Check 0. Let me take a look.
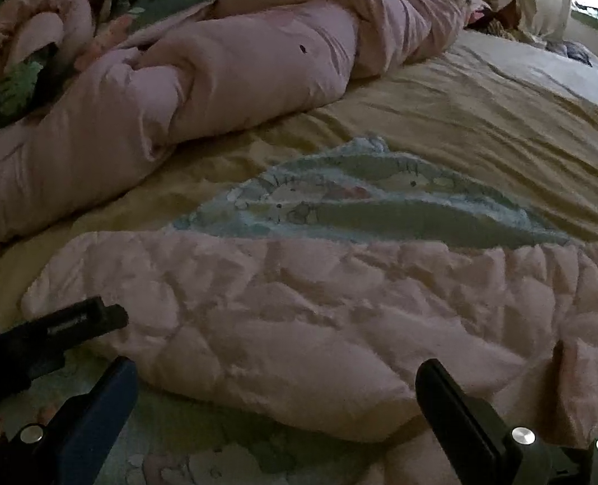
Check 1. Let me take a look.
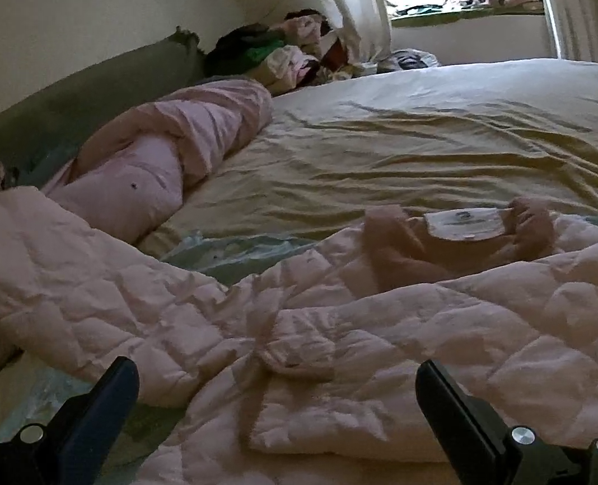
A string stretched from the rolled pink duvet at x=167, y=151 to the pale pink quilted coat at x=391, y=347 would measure 0.753 m.
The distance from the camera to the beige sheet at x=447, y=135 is 0.651 m.
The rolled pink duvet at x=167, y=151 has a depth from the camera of 0.805 m.
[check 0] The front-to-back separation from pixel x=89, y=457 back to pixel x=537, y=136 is 0.380 m.
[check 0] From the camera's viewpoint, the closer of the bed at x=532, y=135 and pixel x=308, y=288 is pixel x=308, y=288.
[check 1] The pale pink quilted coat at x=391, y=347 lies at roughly 0.252 m from the camera.
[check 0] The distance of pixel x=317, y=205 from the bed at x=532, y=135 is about 0.393 m.
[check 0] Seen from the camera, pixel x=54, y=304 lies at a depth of 0.291 m.
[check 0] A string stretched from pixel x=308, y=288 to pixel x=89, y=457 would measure 0.200 m.
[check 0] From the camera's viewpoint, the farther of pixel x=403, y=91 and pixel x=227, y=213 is pixel x=403, y=91.
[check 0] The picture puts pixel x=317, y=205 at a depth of 0.388 m.
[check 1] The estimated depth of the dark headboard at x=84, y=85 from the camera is 1.213 m.
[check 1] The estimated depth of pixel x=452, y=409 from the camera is 0.083 m.
